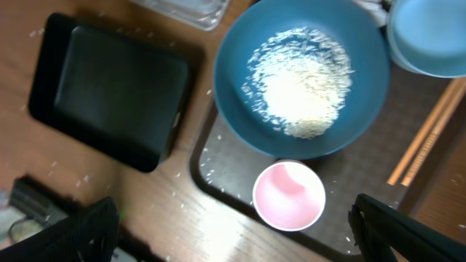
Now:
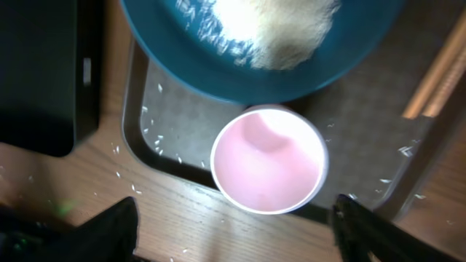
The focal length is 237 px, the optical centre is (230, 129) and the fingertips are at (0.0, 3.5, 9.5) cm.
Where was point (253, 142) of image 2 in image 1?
[279, 185]
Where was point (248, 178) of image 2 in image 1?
[273, 208]
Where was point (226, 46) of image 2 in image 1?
[268, 118]
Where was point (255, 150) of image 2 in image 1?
[279, 190]
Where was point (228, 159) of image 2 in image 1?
[263, 192]
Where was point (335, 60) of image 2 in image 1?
[338, 138]
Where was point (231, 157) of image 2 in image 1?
[264, 191]
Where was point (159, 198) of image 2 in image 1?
[200, 217]
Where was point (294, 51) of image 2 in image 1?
[313, 128]
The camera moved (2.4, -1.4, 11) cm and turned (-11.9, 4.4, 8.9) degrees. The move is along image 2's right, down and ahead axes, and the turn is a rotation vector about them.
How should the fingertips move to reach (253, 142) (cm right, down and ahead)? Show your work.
Same point in image 1: (279, 185)
Lens distortion: small, but the shift is too small to rely on once the turn is undone
Depth by eye ≈ 23.8 cm
Right of the camera = (x − centre x) × depth / focal length = (253 − 230) × 23.8 / 237 = 2.3 cm
Down from the camera = (y − centre y) × depth / focal length = (142 − 129) × 23.8 / 237 = 1.3 cm
Offset = (right, down, depth) − fingertips = (2.3, 1.3, 23.8) − (0.0, 3.5, 9.5) = (2.3, -2.2, 14.3) cm
Would the fingertips close on that exact spot? no
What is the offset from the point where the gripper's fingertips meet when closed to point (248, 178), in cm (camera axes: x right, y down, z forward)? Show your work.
Same point in image 1: (273, 208)
Lens distortion: small
Without the rotation = (273, 208) rotated by (11.9, -4.4, -8.9) degrees = (260, 150)
Disparity in y = 150 − 178 = -28 px
Pixels from centre = 150 − 129 = 21 px
Depth = (focal length × move down − pixels from centre × move ahead) / disparity = (237 × (-1.4) − 21 × 11) / (-28) = (-331.8 − 231) / (-28) = -562.8 / (-28) = 20.1 cm
Right of the camera = (x − centre x) × depth / focal length = (248 − 230) × 20.1 / 237 = 1.5 cm
Down from the camera = (y − centre y) × depth / focal length = (178 − 129) × 20.1 / 237 = 4.2 cm
Offset = (right, down, depth) − fingertips = (1.5, 4.2, 20.1) − (0.0, 3.5, 9.5) = (1.5, 0.7, 10.6) cm
Would the fingertips close on that exact spot? no
